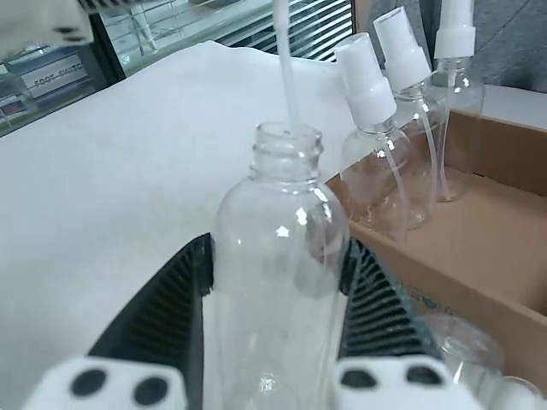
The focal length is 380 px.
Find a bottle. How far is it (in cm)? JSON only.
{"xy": [282, 231], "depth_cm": 12.0}
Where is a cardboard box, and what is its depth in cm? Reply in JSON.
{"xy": [473, 264], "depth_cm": 25.6}
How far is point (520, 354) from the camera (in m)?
0.189
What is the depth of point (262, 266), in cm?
12.5
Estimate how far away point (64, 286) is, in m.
0.302
